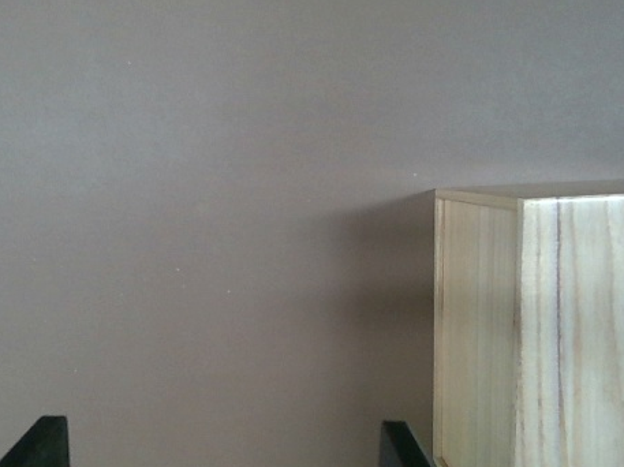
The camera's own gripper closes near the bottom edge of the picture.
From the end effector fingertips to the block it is 38.1 cm.
